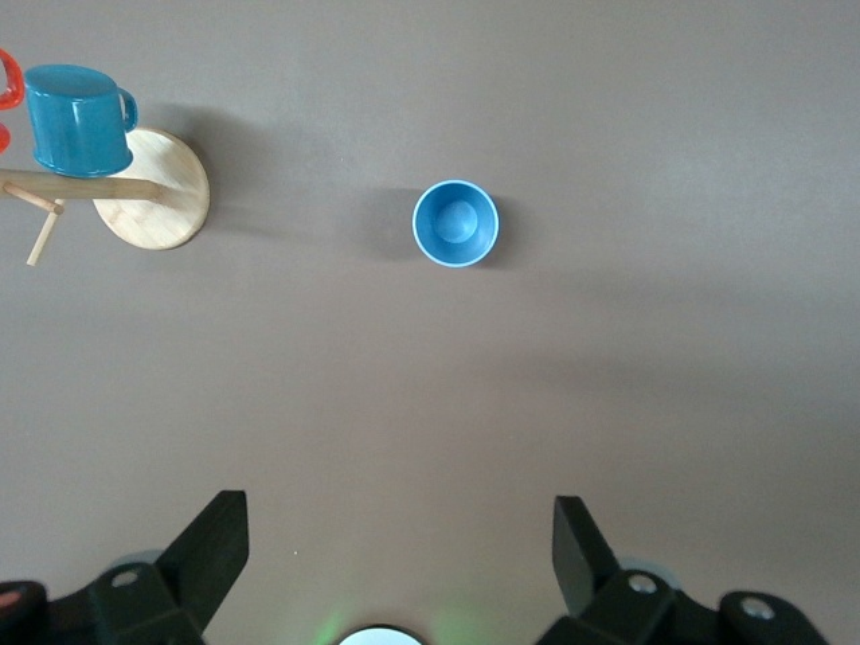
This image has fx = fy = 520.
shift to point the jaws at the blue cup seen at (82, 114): 276 mm left and 212 mm up
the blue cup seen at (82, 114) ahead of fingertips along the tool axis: 274 mm
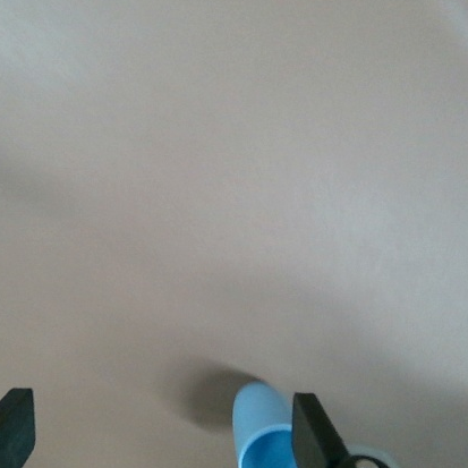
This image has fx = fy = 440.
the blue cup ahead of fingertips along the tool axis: 256 mm
